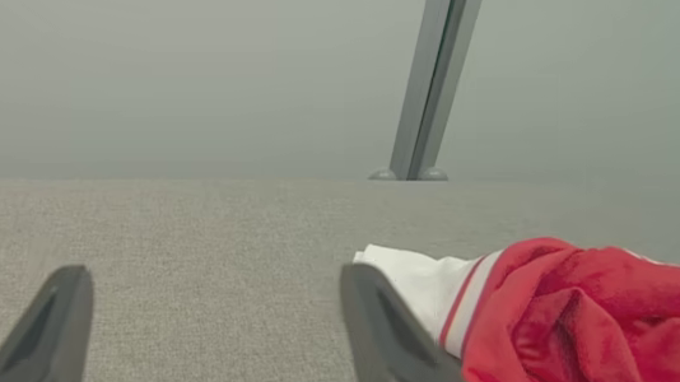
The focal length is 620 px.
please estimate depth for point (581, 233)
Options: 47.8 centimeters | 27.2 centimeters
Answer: 47.8 centimeters
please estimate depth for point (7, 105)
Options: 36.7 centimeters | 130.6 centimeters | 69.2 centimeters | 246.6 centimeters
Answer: 69.2 centimeters
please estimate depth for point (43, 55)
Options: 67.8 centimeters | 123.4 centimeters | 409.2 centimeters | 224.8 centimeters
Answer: 67.8 centimeters
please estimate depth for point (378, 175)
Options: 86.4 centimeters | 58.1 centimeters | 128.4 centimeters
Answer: 86.4 centimeters
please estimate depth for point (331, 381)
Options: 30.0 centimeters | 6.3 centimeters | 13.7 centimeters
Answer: 30.0 centimeters
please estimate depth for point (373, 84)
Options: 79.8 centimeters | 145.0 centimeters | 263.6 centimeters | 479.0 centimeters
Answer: 79.8 centimeters
